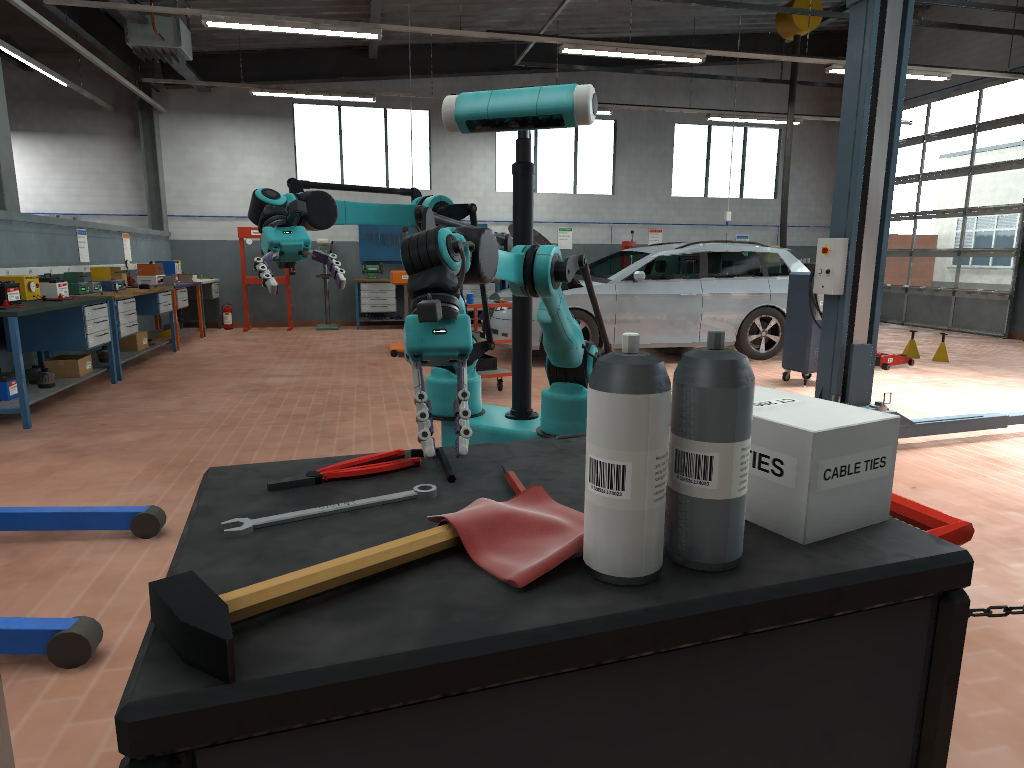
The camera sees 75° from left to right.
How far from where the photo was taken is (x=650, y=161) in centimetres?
1312.6

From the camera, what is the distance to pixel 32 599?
8.279 ft

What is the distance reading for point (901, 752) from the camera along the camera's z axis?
637 millimetres

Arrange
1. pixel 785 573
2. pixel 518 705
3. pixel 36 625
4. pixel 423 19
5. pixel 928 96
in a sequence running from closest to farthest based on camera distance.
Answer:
pixel 518 705 < pixel 785 573 < pixel 36 625 < pixel 423 19 < pixel 928 96

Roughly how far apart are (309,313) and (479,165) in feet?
13.74

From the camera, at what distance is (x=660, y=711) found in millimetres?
533

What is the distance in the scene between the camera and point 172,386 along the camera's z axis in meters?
6.62

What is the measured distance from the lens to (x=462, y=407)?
83.1 cm

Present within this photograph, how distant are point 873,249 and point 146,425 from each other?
5.38 metres

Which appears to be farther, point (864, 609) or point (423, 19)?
point (423, 19)

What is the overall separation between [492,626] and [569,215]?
13012 mm

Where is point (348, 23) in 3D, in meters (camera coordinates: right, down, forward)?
(-1.828, -4.030, 7.429)

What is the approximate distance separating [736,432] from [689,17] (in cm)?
1312.3

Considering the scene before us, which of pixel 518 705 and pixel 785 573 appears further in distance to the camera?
pixel 785 573

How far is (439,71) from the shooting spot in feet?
38.79

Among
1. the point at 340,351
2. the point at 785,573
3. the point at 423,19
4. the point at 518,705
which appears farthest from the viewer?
the point at 423,19

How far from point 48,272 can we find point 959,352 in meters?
11.39

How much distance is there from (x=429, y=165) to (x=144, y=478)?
9.60m

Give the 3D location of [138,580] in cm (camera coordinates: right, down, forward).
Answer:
(-150.3, 79.1, 267.5)

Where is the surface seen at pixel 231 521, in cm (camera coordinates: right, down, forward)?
(-27.5, 13.5, 65.1)

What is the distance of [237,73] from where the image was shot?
36.536ft

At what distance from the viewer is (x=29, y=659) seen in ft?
7.05
